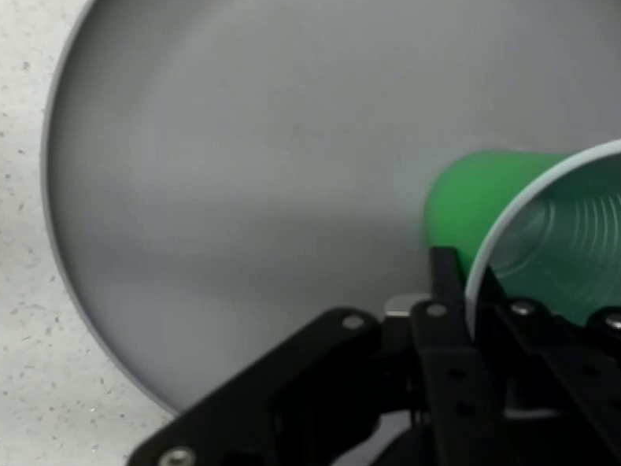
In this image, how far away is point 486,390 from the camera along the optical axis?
0.094 m

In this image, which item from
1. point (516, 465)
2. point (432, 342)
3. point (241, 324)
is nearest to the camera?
point (516, 465)

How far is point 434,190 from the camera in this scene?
0.246 meters

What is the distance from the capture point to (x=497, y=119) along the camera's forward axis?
249 mm

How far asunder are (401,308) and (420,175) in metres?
0.129

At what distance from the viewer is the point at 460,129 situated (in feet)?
0.820

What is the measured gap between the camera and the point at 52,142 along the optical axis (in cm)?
24.3

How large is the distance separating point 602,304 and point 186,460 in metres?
0.155

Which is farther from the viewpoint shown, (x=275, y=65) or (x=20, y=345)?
(x=20, y=345)

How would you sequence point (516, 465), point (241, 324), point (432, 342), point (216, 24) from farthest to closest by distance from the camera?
point (241, 324) > point (216, 24) > point (432, 342) > point (516, 465)

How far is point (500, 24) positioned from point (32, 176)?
207 mm

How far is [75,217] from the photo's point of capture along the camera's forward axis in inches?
9.93

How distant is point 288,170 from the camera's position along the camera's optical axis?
0.253 m

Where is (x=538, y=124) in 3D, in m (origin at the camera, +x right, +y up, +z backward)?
(0.101, 0.048, -0.250)

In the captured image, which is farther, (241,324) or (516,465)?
(241,324)

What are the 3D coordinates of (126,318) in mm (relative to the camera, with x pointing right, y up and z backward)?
(-83, -39, -268)

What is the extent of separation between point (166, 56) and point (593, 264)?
18.2cm

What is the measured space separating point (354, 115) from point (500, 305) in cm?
13.5

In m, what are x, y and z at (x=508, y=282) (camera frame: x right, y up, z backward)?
(0.080, -0.020, -0.230)

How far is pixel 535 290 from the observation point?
0.712 feet

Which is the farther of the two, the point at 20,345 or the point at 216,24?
the point at 20,345

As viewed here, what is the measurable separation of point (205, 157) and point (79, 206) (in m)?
0.057

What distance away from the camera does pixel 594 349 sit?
103mm
